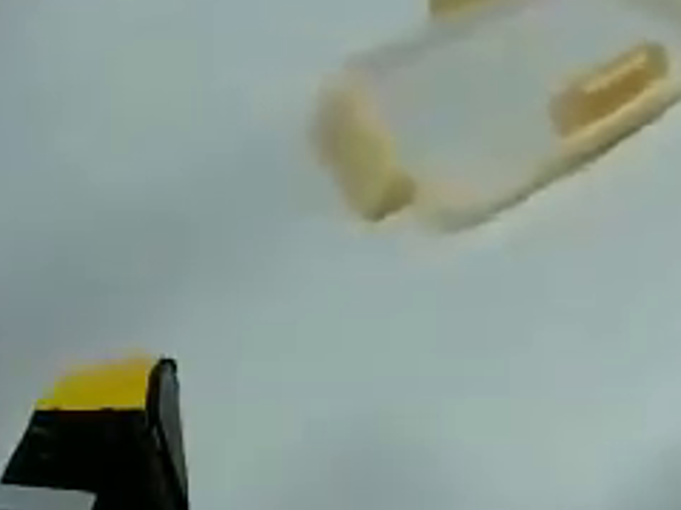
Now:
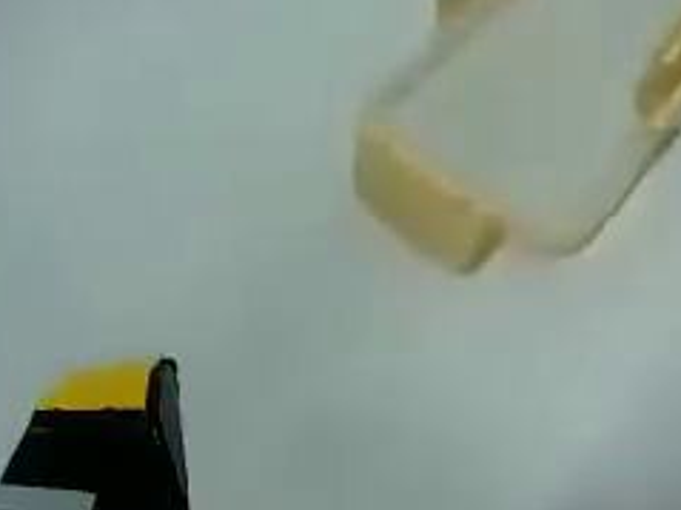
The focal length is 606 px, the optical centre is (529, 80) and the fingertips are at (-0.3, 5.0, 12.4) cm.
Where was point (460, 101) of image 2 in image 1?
[424, 86]
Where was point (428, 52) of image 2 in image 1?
[416, 40]
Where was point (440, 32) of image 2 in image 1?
[431, 25]
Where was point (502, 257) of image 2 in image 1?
[405, 215]
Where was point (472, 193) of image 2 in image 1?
[402, 161]
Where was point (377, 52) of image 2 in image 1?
[372, 30]
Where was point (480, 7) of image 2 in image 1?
[475, 11]
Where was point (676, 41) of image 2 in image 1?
[605, 75]
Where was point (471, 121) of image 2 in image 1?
[426, 104]
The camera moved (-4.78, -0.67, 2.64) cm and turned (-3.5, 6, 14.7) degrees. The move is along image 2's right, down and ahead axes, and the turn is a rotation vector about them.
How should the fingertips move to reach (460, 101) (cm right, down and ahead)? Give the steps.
Same point in image 1: (424, 86)
Lens distortion: small
Corrected for the turn = (424, 86) rotated by (3.5, -6, -14.7) degrees = (358, 84)
Parallax in x = 358 - 460 = -102 px
Pixels from centre = 358 - 529 = -171 px
Depth = (focal length · move right - pixels from centre · move ahead) / parallax = (606 · (-4.78) - (-171) · 2.64) / (-102) = (-2896.68 - (-451.44)) / (-102) = -2445.24 / (-102) = 24.0 cm
Right of the camera = (x - centre x) · depth / focal length = (460 - 529) · 24.0 / 606 = -2.7 cm
Down from the camera = (y - centre y) · depth / focal length = (101 - 80) · 24.0 / 606 = 0.8 cm
Offset = (right, down, depth) - fingertips = (-2.7, 0.8, 24.0) - (-0.3, 5.0, 12.4) = (-2.4, -4.2, 11.6) cm
Between the fingers? no
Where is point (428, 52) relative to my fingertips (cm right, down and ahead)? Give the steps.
Same point in image 1: (416, 40)
Lens distortion: small
Corrected for the turn = (416, 40) rotated by (3.5, -6, -14.7) degrees = (337, 41)
Parallax in x = 337 - 428 = -91 px
Pixels from centre = 337 - 529 = -192 px
Depth = (focal length · move right - pixels from centre · move ahead) / parallax = (606 · (-4.78) - (-192) · 2.64) / (-91) = (-2896.68 - (-506.88)) / (-91) = -2389.8 / (-91) = 26.3 cm
Right of the camera = (x - centre x) · depth / focal length = (428 - 529) · 26.3 / 606 = -4.4 cm
Down from the camera = (y - centre y) · depth / focal length = (52 - 80) · 26.3 / 606 = -1.2 cm
Offset = (right, down, depth) - fingertips = (-4.4, -1.2, 26.3) - (-0.3, 5.0, 12.4) = (-4.1, -6.2, 13.9) cm
Between the fingers? no
